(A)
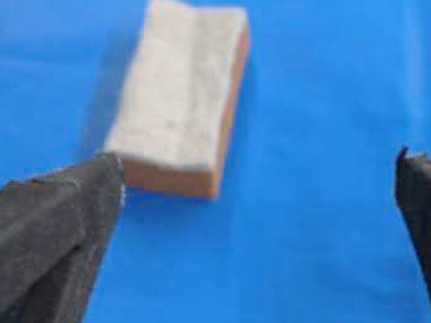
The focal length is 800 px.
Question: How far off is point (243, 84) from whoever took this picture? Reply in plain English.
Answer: About 42.9 cm from the camera.

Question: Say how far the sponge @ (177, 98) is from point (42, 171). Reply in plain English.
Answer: Just about 7.7 cm.

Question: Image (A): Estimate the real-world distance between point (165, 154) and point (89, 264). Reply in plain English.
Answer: Around 21.7 cm.

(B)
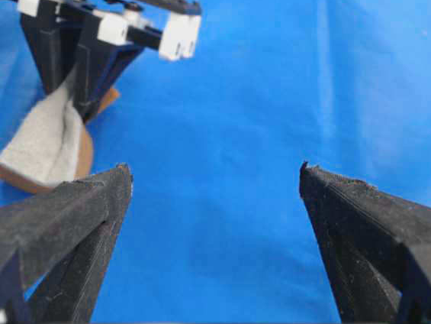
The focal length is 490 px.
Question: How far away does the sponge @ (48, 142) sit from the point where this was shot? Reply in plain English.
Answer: Close to 31.2 cm.

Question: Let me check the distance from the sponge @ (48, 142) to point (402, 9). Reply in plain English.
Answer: Best guess: 34.2 cm.

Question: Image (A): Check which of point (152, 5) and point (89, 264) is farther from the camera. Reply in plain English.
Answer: Point (152, 5).

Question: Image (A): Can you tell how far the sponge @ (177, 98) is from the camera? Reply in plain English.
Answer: The camera is 38.0 cm from the sponge @ (177, 98).

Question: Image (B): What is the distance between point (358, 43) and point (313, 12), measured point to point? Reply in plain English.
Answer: Around 5.2 cm.

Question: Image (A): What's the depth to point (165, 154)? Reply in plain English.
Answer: It's 36.4 cm away.

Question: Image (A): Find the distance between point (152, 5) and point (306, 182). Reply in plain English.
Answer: 12.3 cm or so.

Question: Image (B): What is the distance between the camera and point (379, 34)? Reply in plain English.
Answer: The camera is 43.3 cm from point (379, 34).

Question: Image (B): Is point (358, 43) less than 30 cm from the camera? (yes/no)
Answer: no

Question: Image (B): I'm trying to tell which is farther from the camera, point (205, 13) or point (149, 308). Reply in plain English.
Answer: That's point (205, 13).

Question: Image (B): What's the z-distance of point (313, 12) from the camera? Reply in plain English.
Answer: Somewhere near 44.3 cm.

